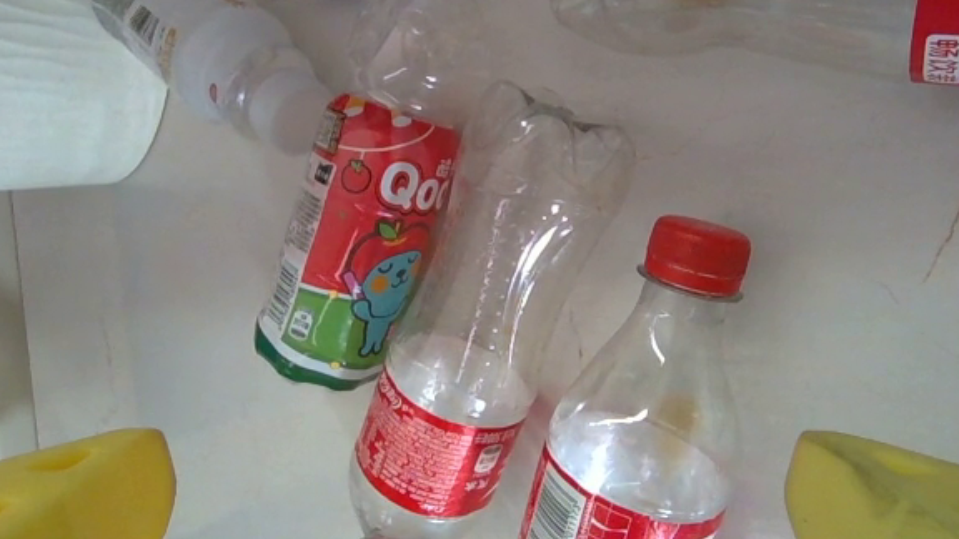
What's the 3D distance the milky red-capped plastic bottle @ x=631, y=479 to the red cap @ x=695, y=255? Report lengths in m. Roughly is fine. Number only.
0.07
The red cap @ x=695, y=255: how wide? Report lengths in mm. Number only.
21
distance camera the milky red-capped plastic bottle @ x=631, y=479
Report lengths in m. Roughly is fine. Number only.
0.19
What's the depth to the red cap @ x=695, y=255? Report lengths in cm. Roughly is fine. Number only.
19
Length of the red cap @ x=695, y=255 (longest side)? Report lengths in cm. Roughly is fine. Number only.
3
